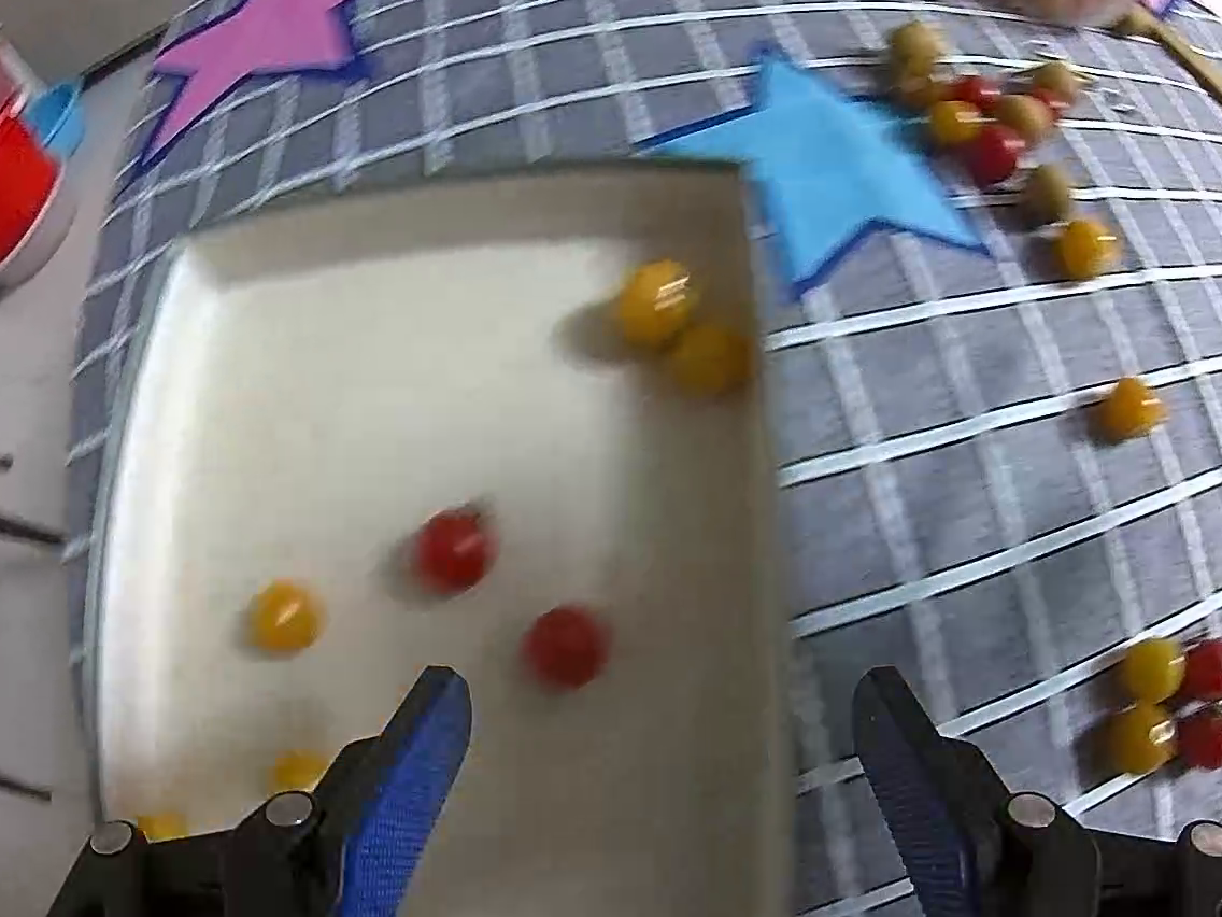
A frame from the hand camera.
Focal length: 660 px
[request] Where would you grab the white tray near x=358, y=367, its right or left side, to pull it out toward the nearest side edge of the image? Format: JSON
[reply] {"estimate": "left"}
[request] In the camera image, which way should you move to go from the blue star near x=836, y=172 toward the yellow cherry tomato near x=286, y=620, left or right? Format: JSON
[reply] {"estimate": "left"}
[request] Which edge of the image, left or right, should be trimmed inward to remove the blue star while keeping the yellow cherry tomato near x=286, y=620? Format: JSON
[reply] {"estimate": "right"}
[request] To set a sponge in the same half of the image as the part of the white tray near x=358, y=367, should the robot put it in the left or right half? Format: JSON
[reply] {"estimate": "left"}
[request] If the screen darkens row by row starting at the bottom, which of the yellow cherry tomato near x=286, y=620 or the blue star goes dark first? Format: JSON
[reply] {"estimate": "the yellow cherry tomato"}
